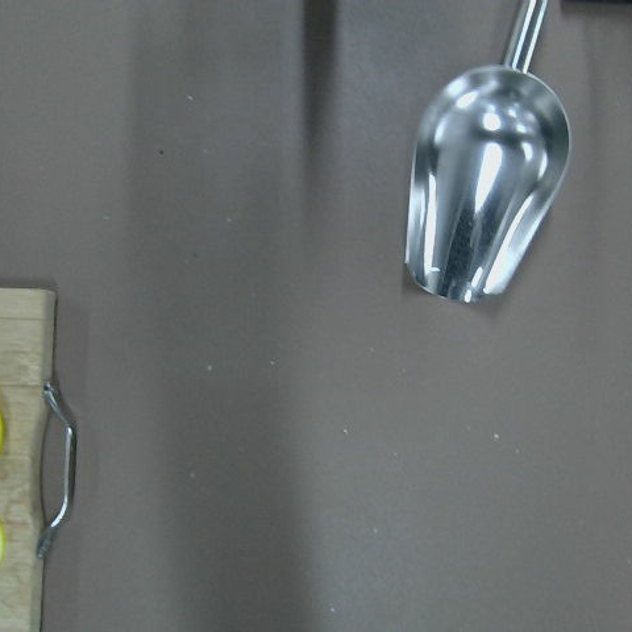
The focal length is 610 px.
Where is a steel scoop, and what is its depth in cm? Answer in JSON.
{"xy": [491, 152], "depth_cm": 39.1}
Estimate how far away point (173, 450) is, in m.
0.42
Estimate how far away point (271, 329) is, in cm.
42.0
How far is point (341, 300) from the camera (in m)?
0.42
